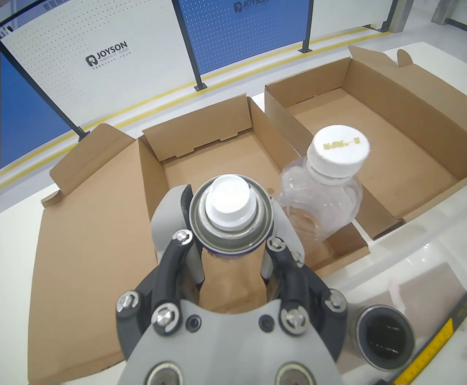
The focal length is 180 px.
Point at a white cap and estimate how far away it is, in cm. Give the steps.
Location: (231, 201)
Edge pixels: (230, 174), (230, 230)
Size in the image = 230 - 174 = 56 px
Actual size ≈ 3.1 cm
Depth = focal length * actual size / size in the image = 180 * 3.1 / 56 = 10.0 cm
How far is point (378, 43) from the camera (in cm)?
204.1
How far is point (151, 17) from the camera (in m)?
1.45
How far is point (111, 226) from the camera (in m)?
0.25
